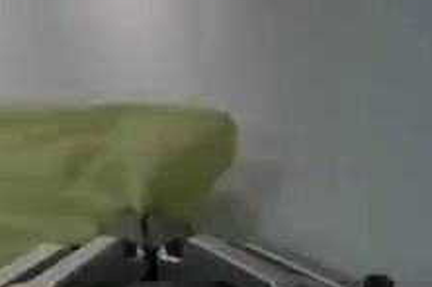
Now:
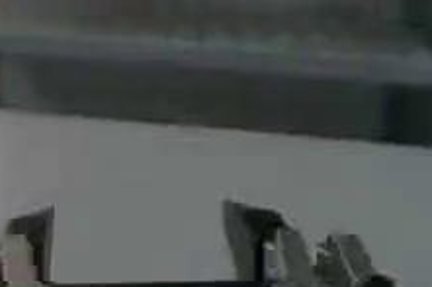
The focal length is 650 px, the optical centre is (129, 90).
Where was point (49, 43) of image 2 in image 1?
out of view
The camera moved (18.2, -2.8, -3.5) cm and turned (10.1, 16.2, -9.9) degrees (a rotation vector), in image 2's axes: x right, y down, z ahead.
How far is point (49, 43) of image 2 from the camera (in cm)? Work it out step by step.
In image 1: out of view, so can't triangulate
Depth by eye: about 109.3 cm
